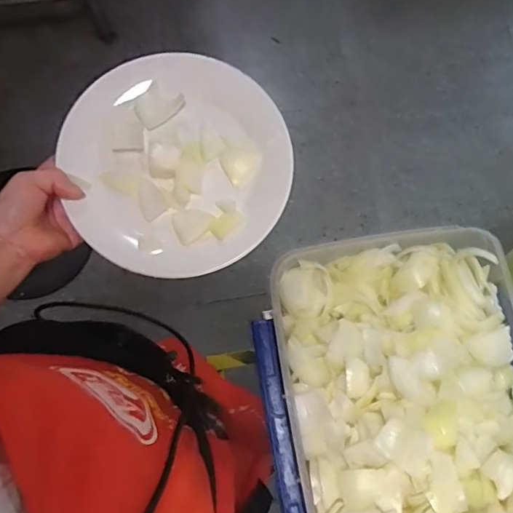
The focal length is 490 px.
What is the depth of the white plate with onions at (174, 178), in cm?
51.1
